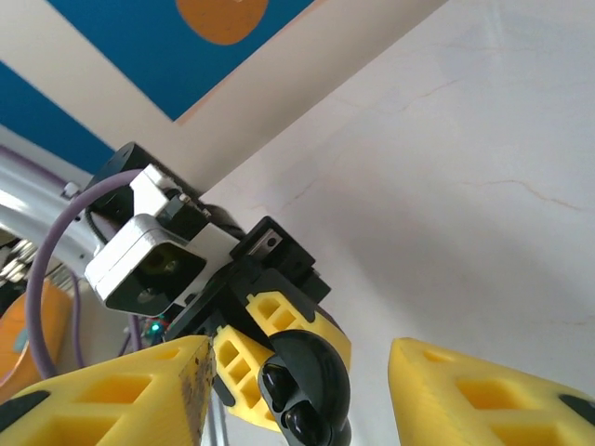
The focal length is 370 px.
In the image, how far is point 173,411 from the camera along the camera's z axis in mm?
68

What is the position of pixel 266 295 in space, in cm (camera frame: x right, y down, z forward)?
(-1.5, 3.9, 19.0)

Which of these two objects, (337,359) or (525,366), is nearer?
(337,359)

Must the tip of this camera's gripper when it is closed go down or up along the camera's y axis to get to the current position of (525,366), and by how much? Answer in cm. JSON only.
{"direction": "down", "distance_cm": 8.0}

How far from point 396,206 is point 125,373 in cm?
41.2

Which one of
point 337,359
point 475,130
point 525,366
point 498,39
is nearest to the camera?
point 337,359

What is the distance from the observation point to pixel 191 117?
2.348 feet

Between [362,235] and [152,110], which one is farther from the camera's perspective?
[152,110]

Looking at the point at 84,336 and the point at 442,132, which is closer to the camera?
the point at 442,132

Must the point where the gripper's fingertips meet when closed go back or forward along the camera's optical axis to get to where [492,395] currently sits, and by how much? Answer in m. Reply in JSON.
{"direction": "back", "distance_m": 0.024}

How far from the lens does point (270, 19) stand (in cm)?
65.3

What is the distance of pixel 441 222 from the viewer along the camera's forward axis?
401mm

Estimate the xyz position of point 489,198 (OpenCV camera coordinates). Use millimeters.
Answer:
(206, -25, 384)

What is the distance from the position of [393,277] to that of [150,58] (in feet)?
1.82

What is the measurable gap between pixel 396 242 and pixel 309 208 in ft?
0.52

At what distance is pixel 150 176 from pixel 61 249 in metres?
0.32

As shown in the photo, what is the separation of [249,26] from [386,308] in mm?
547

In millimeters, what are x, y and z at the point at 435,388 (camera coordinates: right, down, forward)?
(26, 30, 66)

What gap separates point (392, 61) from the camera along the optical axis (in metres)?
0.64

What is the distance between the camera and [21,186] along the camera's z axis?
294 mm

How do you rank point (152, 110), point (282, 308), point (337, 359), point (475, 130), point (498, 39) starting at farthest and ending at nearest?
point (152, 110) → point (498, 39) → point (475, 130) → point (282, 308) → point (337, 359)

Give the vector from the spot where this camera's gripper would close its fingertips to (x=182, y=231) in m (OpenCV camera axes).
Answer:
(-0.057, -0.029, 0.087)

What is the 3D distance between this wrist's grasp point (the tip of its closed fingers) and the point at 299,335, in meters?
0.06

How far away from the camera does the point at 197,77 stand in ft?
2.22

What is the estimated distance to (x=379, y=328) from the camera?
37.1cm

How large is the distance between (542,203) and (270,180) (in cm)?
40.8

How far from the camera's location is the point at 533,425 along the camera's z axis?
0.186 feet
